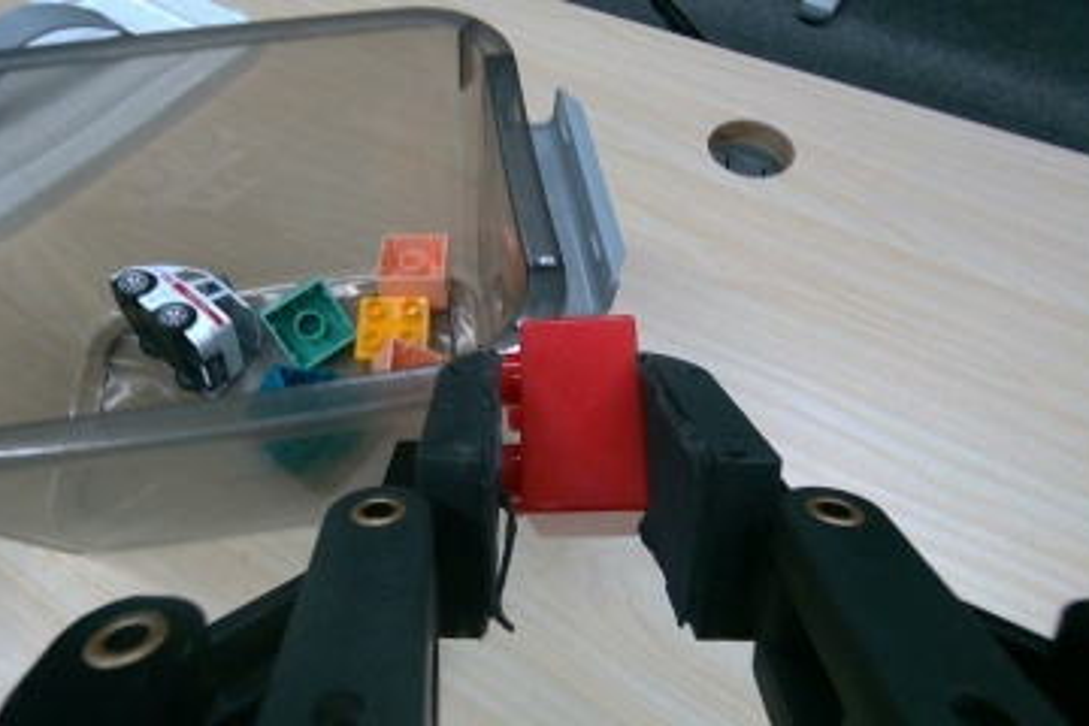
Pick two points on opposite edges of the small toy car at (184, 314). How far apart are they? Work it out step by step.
Actual span: about 6.4 cm
Endpoints: (136, 266), (241, 371)
Span in the image = sqrt((241 - 136)^2 + (371 - 266)^2) = 148 px
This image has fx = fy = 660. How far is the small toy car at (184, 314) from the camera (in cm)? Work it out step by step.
Depth = focal length * actual span / span in the image = 660 * 6.4 / 148 = 28.5 cm
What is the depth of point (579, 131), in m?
0.22
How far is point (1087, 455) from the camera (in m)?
0.28
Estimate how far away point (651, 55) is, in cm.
43.0
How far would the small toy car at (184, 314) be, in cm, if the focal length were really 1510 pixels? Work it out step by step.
Depth = focal length * actual span / span in the image = 1510 * 6.4 / 148 = 65.3 cm
